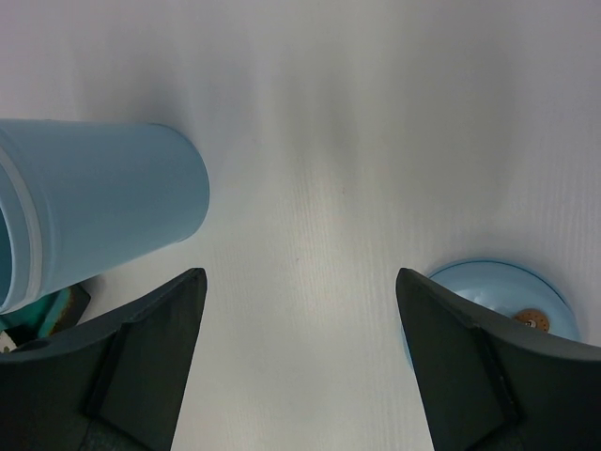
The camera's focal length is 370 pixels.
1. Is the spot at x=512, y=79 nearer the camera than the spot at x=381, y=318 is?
yep
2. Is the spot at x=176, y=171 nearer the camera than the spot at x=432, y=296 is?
nope
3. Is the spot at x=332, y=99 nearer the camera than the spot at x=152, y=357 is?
nope
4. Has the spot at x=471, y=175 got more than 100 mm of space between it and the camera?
yep
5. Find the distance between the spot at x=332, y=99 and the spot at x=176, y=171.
124 mm
